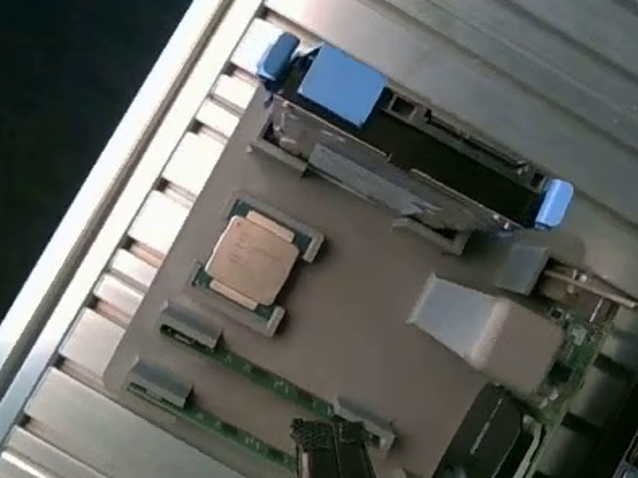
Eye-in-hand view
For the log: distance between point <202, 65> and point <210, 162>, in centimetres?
About 5.9 cm apart.
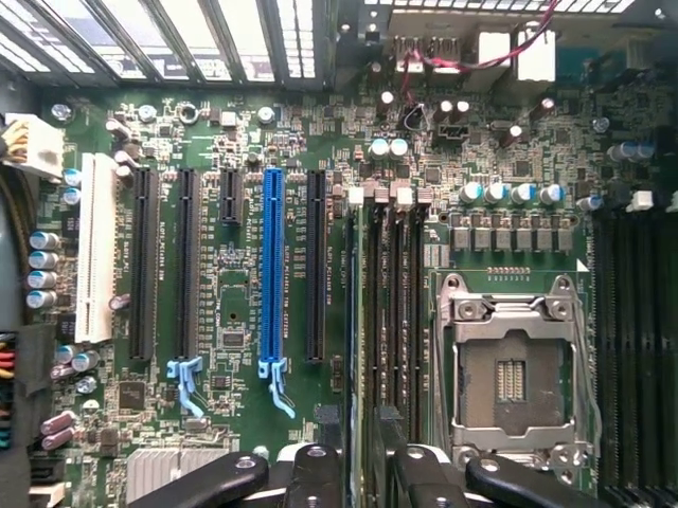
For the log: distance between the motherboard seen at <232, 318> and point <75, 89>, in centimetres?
About 13.8 cm apart.
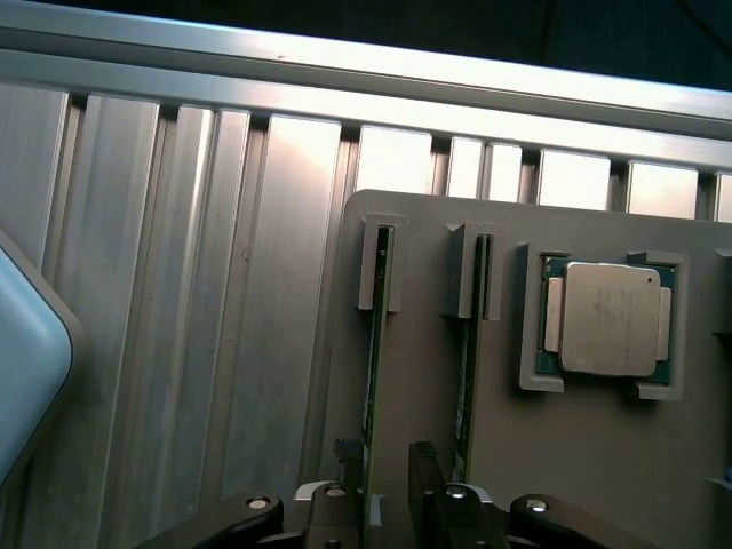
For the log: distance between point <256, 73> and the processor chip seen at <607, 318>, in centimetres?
About 17.9 cm apart.
